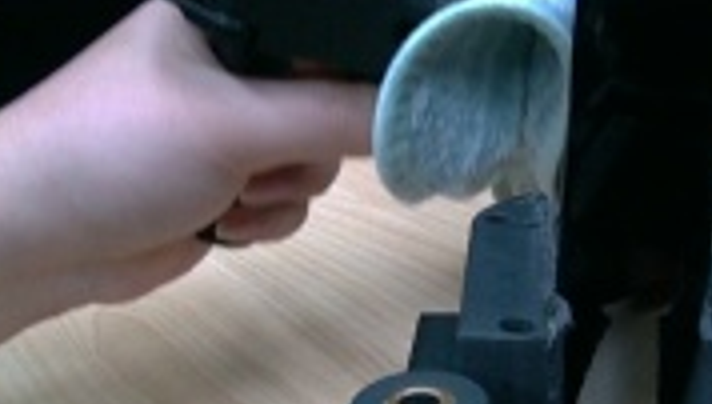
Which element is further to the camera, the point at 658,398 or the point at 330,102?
the point at 330,102

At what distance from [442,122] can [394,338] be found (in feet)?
0.427

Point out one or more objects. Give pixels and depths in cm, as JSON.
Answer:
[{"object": "thin black wall", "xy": [666, 66], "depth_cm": 7.1}]

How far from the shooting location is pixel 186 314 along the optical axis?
1.265ft

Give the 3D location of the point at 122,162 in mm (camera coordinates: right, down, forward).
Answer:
(-62, -10, 256)

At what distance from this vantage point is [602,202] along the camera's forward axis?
76 mm

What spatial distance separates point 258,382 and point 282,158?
4.31 inches

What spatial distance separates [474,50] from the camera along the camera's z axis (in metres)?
0.223

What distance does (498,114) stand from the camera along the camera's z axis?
0.234 meters

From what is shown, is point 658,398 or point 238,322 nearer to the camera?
point 658,398

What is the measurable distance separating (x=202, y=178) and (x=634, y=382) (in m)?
0.193

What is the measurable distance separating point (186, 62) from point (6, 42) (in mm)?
934

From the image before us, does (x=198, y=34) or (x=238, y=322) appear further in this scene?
(x=238, y=322)

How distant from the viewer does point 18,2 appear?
110.7 centimetres

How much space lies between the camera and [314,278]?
38.9 cm

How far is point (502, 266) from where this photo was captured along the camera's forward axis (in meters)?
0.090

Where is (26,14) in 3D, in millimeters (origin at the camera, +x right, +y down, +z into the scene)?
(-372, -217, 1117)

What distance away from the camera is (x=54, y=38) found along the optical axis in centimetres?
114.3
